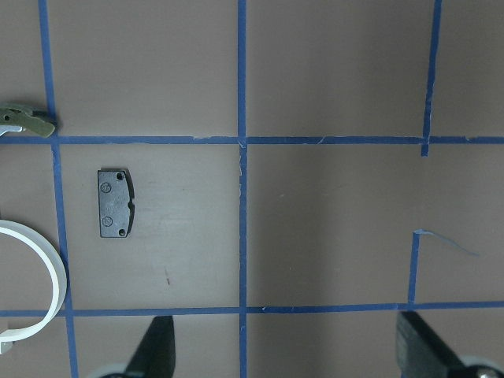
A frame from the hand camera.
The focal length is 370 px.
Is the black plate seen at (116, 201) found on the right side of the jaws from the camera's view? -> nope
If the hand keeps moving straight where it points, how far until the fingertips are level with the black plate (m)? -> 0.315 metres
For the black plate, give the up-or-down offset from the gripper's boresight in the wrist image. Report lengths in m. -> 0.007 metres up
